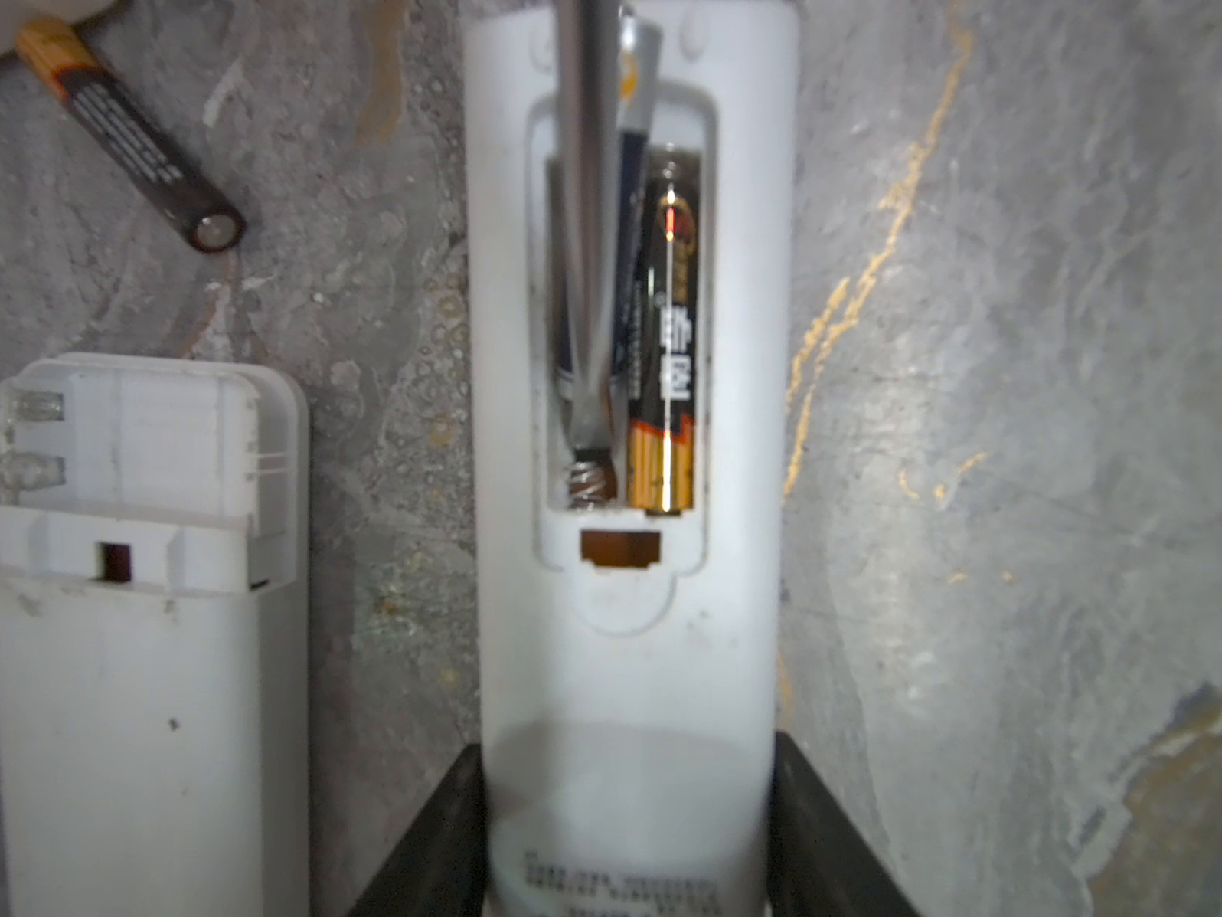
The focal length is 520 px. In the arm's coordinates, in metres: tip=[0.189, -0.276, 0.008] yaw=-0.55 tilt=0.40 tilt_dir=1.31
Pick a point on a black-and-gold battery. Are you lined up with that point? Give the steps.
Black-and-gold battery: at (80, 81)
Where the gripper would land: (618, 773)
Gap right in the picture ≈ -0.090 m
Gap up in the picture ≈ 0.115 m
Picture right, in the arm's axes = (cos(yaw), sin(yaw)) = (cos(-0.55), sin(-0.55)) = (0.853, -0.523)
Picture up, in the arm's axes = (-sin(yaw), cos(yaw)) = (0.523, 0.853)
Move = gap right · picture right + gap up · picture up = -0.090 · (0.853, -0.523) + 0.115 · (0.523, 0.853) = (-0.017, 0.145) m
Goal = tip + move = (0.189, -0.276) + (-0.017, 0.145) = (0.172, -0.131) m
Length of the move = √((-0.017)² + 0.145²) = 0.146 m
Lined up (within 0.02 m)? 0.146 ≥ 0.02, so no
